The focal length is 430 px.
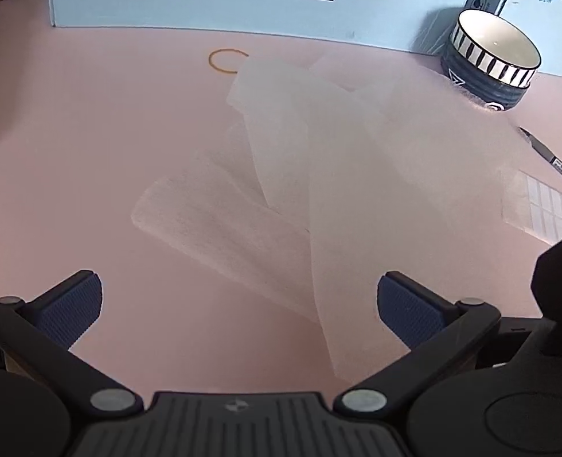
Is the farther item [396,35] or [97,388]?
[396,35]

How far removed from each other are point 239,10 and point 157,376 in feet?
1.192

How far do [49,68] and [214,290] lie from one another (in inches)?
10.18

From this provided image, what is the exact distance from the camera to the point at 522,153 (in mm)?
419

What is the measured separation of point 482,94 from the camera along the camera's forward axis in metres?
0.420

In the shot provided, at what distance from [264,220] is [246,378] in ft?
0.352

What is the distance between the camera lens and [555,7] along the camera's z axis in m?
0.478

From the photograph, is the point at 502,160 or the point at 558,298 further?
the point at 502,160

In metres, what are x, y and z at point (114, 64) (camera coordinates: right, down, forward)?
(-0.150, -0.148, 0.349)

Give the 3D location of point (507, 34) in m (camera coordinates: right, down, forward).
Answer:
(0.286, -0.225, 0.437)

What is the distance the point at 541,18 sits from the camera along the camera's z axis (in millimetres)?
491

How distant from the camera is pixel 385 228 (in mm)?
304

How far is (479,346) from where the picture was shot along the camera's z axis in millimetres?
85

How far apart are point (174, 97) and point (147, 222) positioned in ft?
0.430

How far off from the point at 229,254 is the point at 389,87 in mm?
272

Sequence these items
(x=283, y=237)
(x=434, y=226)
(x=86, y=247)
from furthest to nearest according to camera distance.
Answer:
1. (x=434, y=226)
2. (x=283, y=237)
3. (x=86, y=247)

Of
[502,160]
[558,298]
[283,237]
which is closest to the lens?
[558,298]

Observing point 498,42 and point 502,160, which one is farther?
point 498,42

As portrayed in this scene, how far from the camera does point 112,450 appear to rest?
1.98 inches

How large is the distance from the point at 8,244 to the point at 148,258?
0.089m

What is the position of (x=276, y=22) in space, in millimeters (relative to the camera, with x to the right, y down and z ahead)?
(-2, -221, 427)

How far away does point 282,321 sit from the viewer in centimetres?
24.4

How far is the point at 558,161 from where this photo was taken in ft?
1.367
